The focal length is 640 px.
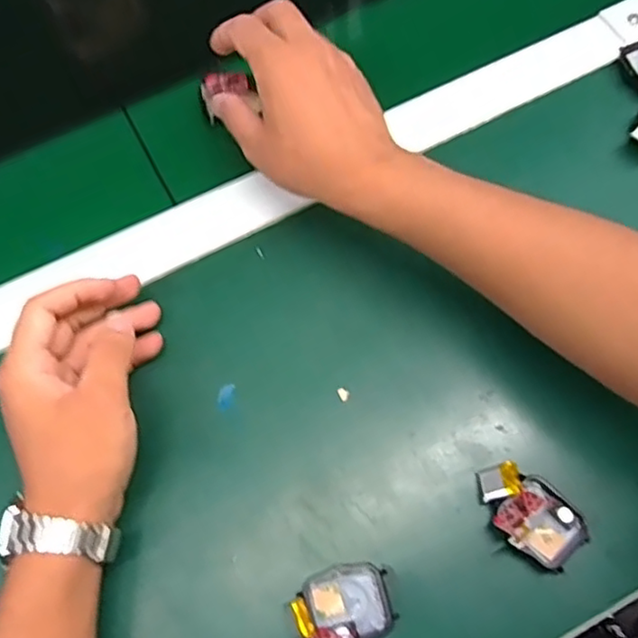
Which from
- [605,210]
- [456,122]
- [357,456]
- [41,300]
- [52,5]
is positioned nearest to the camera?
[41,300]

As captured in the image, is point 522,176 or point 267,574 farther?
point 522,176

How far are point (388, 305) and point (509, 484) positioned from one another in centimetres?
12.8

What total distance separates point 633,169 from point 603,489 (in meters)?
0.220

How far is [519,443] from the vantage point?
1.227 feet

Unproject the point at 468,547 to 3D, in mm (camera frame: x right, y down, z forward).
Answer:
(83, 127, 353)

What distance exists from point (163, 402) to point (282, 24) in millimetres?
233

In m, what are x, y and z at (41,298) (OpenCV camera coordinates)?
(-0.145, -0.011, 0.332)

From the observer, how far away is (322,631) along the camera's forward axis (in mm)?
324

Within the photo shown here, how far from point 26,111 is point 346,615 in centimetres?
125.5

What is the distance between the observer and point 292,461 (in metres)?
0.369

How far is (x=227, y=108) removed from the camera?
399 mm

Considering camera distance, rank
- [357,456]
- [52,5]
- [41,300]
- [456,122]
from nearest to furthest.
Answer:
[41,300] → [357,456] → [456,122] → [52,5]

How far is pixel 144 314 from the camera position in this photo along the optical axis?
15.27 inches

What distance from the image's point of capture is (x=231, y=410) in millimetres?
379

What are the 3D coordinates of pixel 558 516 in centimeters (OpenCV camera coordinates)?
(13.2, 11.0, 35.2)

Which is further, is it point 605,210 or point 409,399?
point 605,210

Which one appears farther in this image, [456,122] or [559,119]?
[456,122]

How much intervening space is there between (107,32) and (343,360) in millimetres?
859

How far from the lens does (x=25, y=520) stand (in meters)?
0.305

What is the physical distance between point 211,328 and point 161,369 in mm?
39

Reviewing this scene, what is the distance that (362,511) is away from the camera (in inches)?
14.11

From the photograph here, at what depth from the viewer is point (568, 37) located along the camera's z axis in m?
0.505
